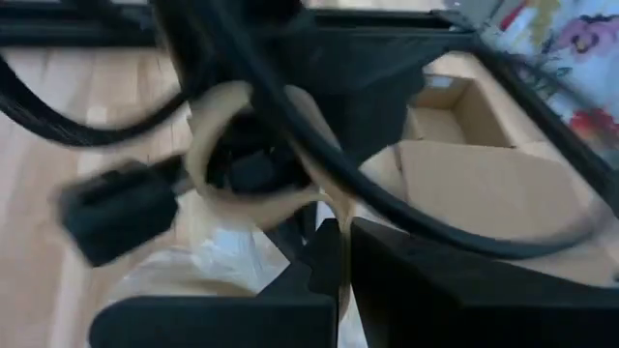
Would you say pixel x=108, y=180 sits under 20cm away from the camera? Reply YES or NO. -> YES.
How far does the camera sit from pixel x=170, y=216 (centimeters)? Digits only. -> 11.9
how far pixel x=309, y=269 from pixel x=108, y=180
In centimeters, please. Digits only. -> 8.4
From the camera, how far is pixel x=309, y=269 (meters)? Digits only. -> 0.068
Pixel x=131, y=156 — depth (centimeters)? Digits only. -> 28.6
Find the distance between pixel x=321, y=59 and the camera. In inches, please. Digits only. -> 4.3
